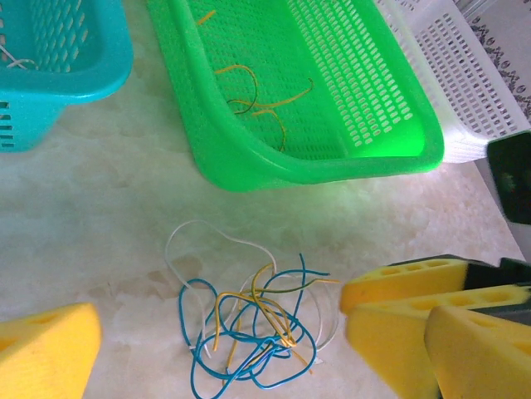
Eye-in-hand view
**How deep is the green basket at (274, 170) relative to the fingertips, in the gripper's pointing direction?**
Approx. 0.105 meters.

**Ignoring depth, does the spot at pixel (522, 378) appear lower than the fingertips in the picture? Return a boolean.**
True.

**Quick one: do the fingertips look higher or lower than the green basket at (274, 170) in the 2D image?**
Lower.

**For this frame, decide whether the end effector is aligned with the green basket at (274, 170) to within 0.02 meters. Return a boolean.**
true

